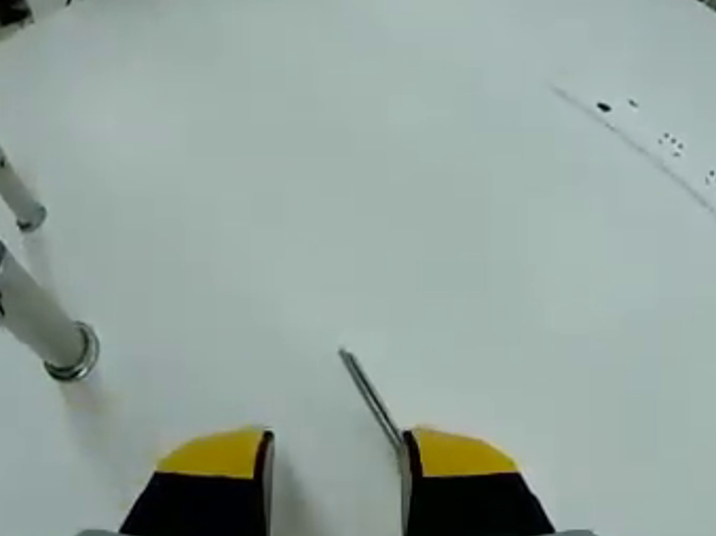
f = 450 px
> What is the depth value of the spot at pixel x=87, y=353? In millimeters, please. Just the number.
150
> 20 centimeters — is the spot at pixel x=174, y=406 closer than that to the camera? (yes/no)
yes
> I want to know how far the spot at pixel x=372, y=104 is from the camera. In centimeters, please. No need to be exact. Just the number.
25
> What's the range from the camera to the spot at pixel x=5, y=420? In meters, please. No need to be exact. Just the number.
0.13
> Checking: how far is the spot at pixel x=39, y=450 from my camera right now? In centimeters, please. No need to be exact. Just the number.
13
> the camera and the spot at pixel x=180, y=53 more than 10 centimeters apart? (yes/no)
yes
